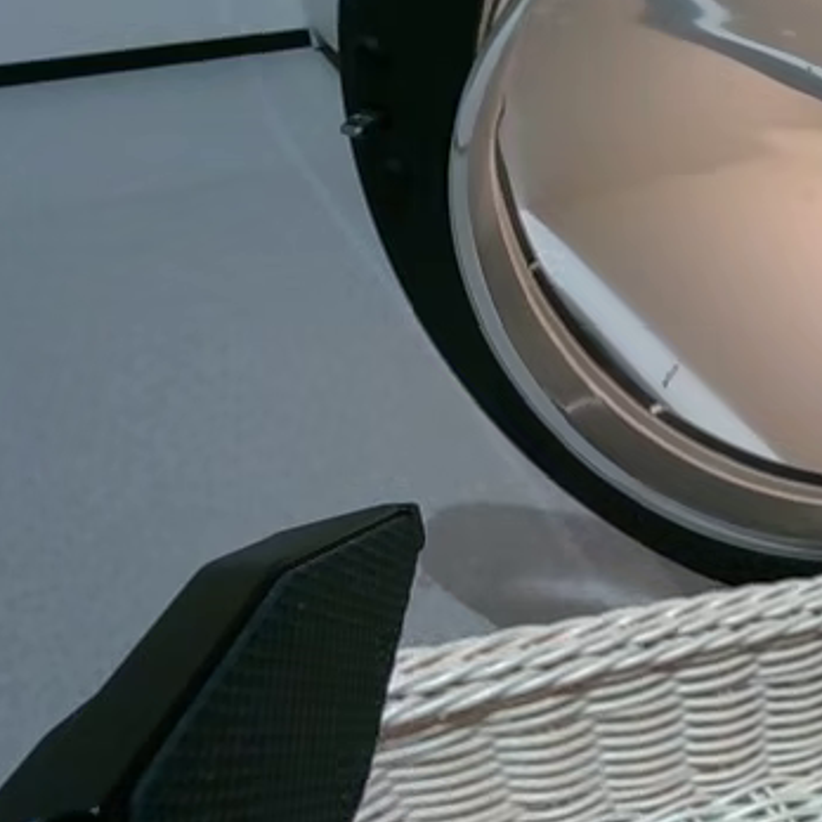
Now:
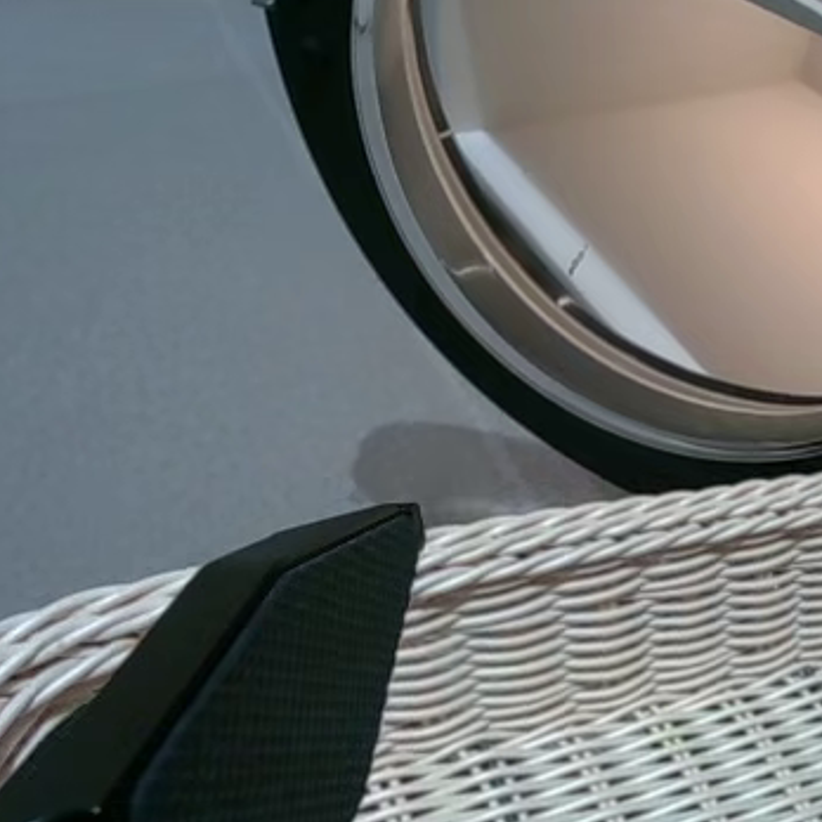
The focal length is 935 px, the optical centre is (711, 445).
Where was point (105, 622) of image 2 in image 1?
hidden
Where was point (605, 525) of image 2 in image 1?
[726, 611]
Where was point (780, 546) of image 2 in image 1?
out of view
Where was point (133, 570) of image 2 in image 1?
hidden
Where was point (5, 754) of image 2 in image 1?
out of view
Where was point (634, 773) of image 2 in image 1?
out of view
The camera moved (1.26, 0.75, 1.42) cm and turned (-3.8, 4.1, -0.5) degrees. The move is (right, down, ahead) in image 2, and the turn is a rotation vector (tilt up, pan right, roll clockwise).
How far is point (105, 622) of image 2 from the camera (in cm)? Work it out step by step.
Same point in image 1: hidden, so can't triangulate
Depth: about 18.7 cm
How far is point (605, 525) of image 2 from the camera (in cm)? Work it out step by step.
Same point in image 1: (726, 611)
Lens distortion: small
Corrected for the turn = (726, 611) rotated by (3.8, -4.1, 0.5) degrees = (658, 548)
Parallax in x = 658 - 605 = 53 px
Pixels from centre = 658 - 711 = -53 px
Depth = (focal length * move right - pixels from centre * move ahead) / parallax = (935 * 1.26 - (-53) * 1.42) / 53 = (1178.1 - (-75.26)) / 53 = 1253.36 / 53 = 23.6 cm
